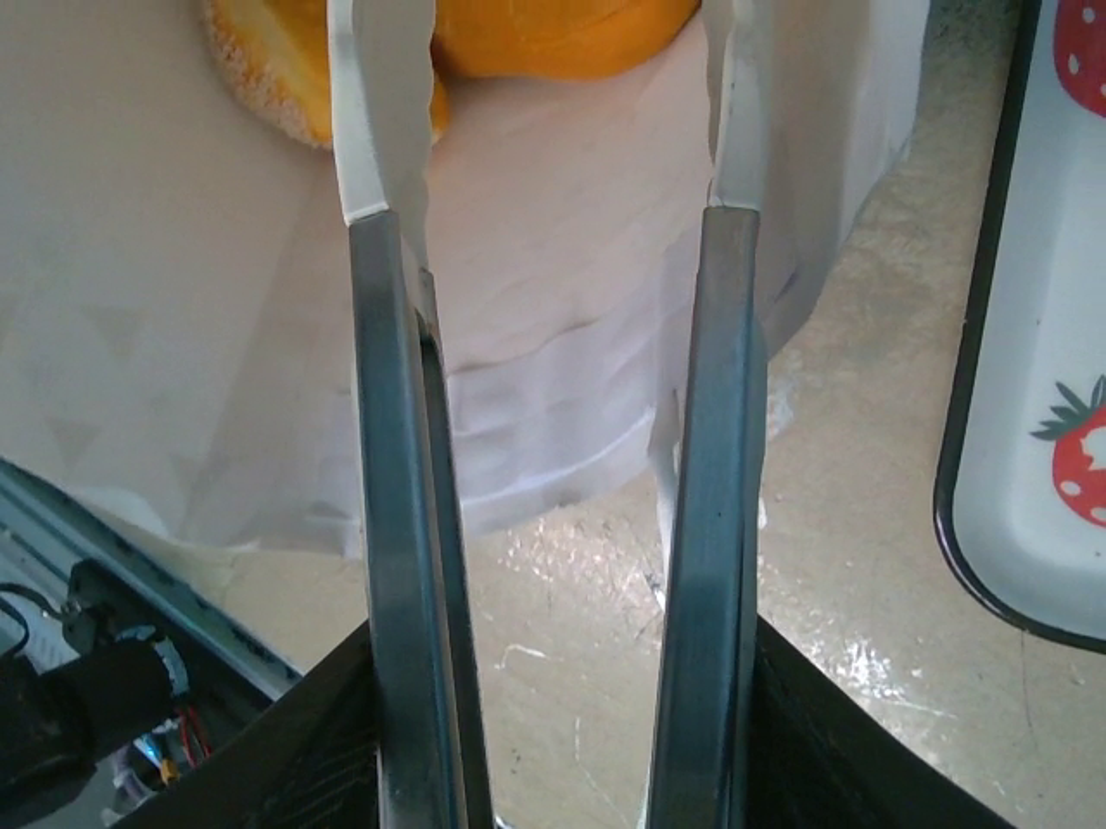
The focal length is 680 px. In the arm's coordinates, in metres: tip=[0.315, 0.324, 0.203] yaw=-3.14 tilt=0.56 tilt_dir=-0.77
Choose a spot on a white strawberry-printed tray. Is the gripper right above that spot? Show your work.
White strawberry-printed tray: at (1023, 456)
Going straight down, the gripper lands at: (563, 641)
Gap right in the picture ≈ 0.087 m
Gap up in the picture ≈ 0.001 m
Picture right, in the arm's axes = (cos(yaw), sin(yaw)) = (cos(-3.14), sin(-3.14)) = (-1.000, -0.002)
Picture up, in the arm's axes = (-sin(yaw), cos(yaw)) = (0.002, -1.000)
Move = gap right · picture right + gap up · picture up = 0.087 · (-1.000, -0.002) + 0.001 · (0.002, -1.000) = (-0.087, -0.001) m
Goal = tip + move = (0.315, 0.324) + (-0.087, -0.001) = (0.228, 0.323) m
Distance to move = √((-0.087)² + (-0.001)²) = 0.087 m
Lined up (within 0.02 m)? 0.087 ≥ 0.02, so no
